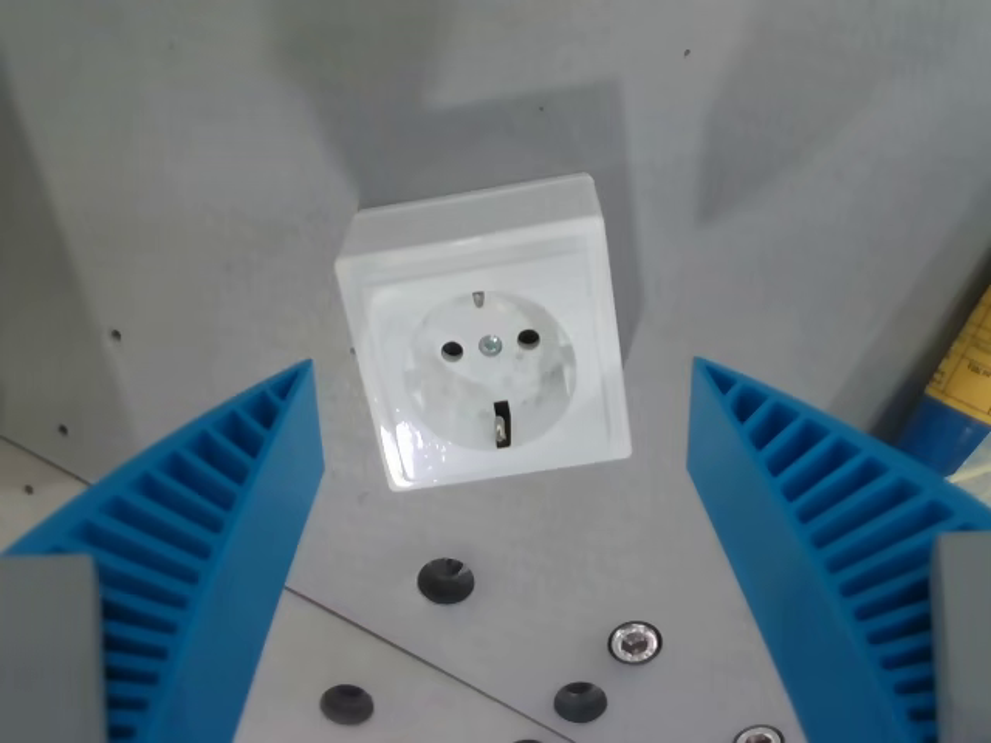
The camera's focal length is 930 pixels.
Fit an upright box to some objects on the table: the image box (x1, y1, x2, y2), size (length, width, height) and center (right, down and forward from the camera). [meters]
- white power socket: [336, 175, 632, 491]; [0.061, 0.060, 0.048]; [-0.001, -0.012, 0.238] m

